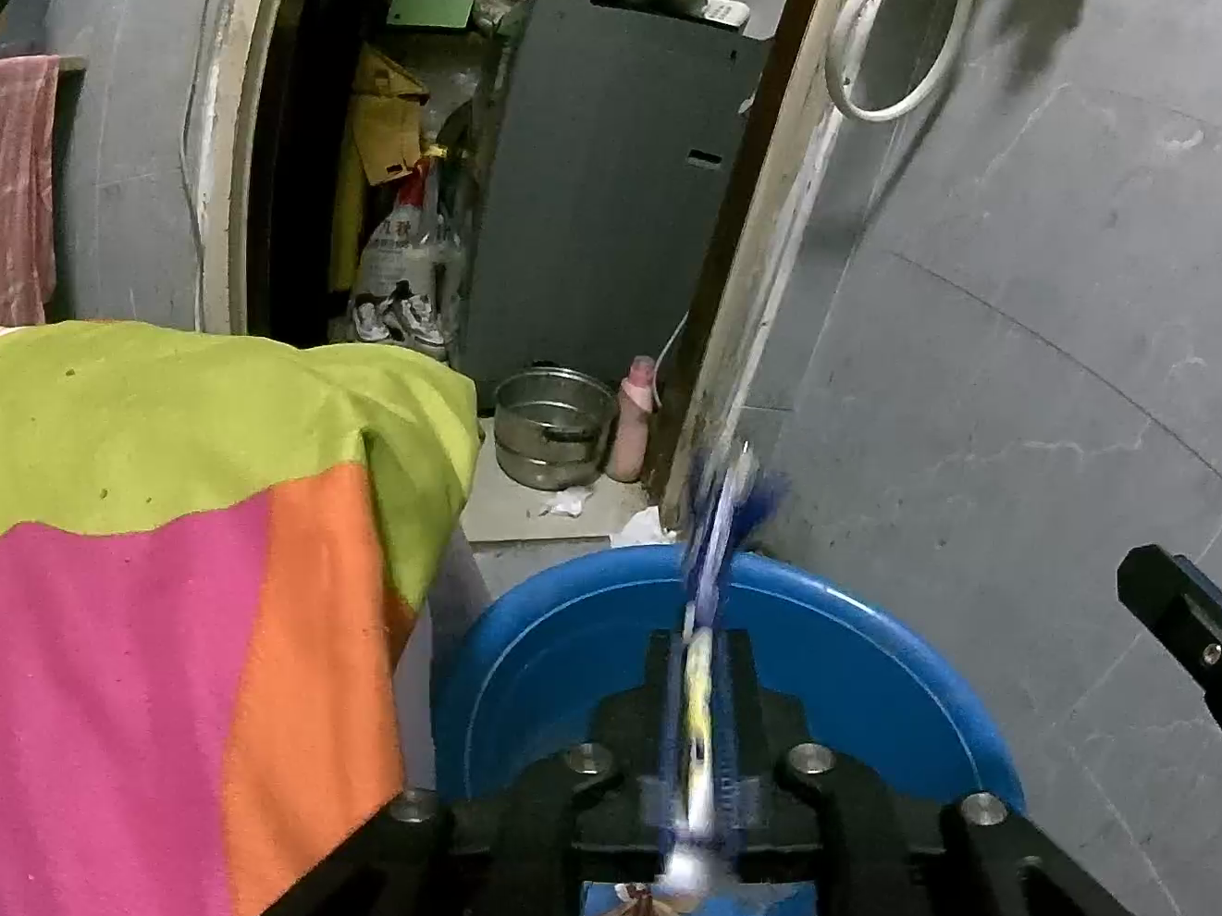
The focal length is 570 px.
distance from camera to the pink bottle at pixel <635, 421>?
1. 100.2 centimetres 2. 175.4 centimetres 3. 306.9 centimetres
1
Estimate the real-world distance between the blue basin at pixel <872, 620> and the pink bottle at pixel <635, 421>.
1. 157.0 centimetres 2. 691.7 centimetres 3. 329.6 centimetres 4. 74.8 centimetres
4
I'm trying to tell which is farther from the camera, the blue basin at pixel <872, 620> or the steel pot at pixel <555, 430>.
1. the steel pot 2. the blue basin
1
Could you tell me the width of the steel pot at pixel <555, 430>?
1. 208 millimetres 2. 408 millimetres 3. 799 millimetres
1
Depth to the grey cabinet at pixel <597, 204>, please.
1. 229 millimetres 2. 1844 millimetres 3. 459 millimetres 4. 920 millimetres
4
